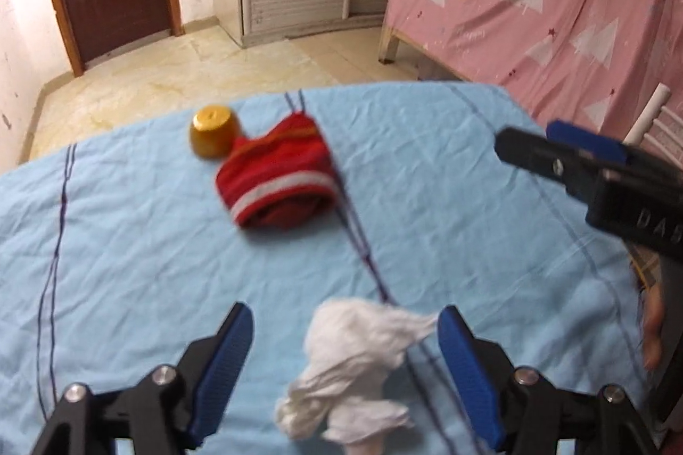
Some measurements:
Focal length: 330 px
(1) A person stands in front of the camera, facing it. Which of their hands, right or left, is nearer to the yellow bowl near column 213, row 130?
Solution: right
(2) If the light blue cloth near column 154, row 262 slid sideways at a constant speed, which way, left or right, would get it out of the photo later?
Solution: right
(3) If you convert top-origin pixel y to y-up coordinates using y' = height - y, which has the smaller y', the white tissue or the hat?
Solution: the white tissue
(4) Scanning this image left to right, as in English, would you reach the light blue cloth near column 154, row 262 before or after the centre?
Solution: before
